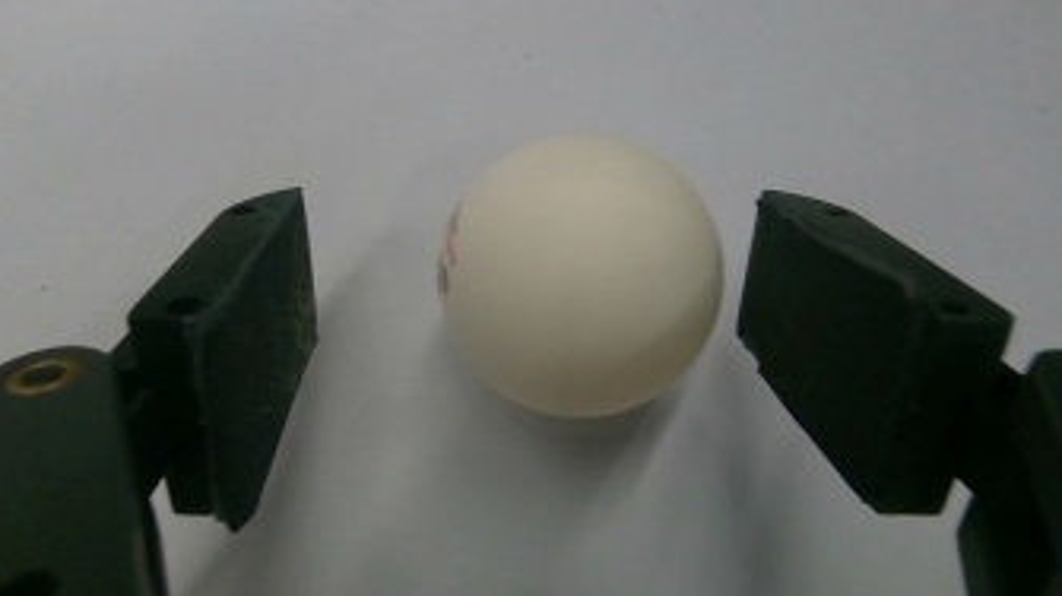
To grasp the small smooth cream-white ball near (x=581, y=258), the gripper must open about 36 millimeters.
